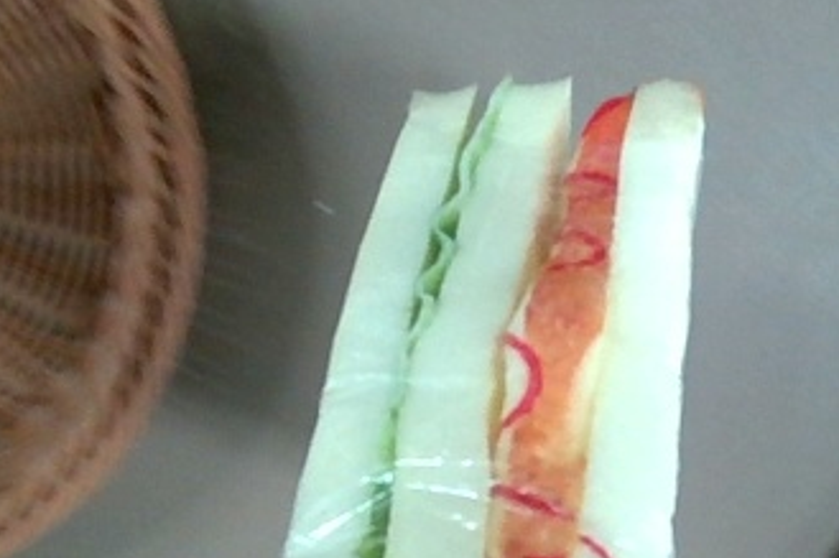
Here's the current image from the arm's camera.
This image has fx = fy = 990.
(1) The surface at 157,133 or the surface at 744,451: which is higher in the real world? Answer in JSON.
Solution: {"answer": "surface at 157,133"}
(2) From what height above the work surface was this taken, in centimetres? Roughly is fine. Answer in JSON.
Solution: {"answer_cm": 36}
